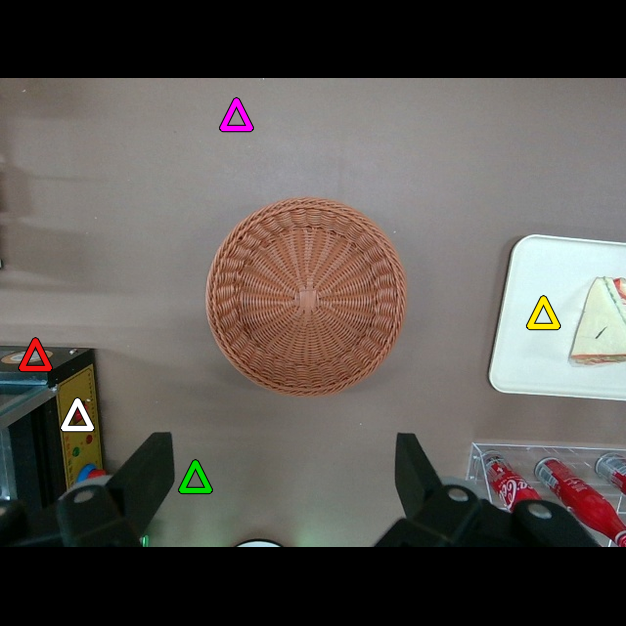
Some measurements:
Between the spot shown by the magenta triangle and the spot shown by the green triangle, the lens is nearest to the spot shown by the magenta triangle.
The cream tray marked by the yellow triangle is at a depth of 623 millimeters.
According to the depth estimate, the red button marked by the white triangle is 568 millimeters from the camera.
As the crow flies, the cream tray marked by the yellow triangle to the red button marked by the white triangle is 753 millimeters.
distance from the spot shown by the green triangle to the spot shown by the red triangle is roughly 323 millimeters
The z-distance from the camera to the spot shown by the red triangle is 571 millimeters.
